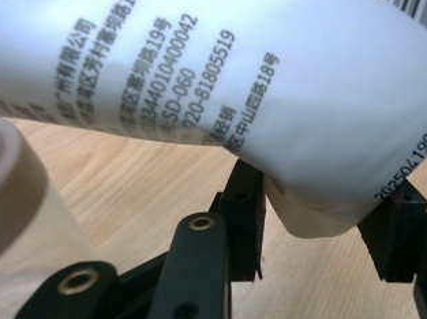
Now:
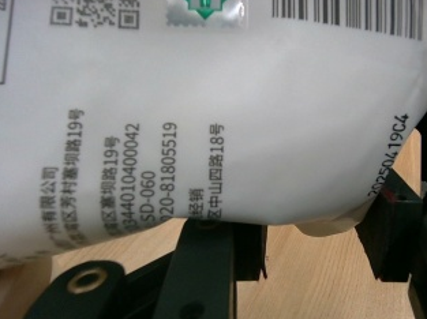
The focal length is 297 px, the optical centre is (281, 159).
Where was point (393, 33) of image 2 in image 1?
moved
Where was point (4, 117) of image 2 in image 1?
out of view
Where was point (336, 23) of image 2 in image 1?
moved
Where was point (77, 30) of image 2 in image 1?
out of view
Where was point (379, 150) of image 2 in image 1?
moved
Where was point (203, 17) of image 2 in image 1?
out of view
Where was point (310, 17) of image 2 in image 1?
moved
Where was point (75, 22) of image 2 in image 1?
out of view
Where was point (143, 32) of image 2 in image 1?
out of view
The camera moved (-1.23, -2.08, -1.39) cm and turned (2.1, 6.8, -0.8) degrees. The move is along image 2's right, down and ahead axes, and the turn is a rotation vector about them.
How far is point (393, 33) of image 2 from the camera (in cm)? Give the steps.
In image 1: it moved, so can't triangulate
Depth ~ 5.9 cm
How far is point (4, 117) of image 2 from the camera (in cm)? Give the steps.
In image 1: out of view, so can't triangulate
Depth ~ 5.3 cm
